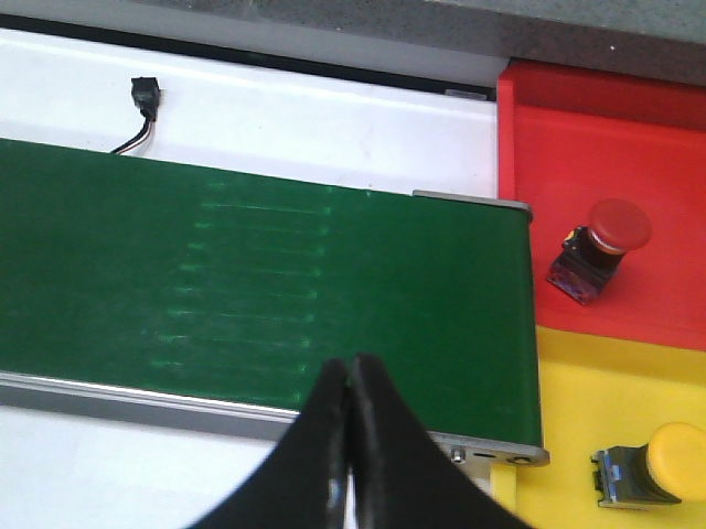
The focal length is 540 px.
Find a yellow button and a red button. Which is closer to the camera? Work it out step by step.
Yellow button: at (677, 443), depth ≈ 27.1 cm
Red button: at (621, 225), depth ≈ 33.9 cm
Compare the depths: 27.1 < 33.9
Closer to the camera: yellow button
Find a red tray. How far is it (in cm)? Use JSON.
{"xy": [589, 137], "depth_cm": 48.3}
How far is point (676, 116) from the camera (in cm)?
48.4
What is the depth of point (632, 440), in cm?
34.3
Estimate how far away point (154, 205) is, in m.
0.330
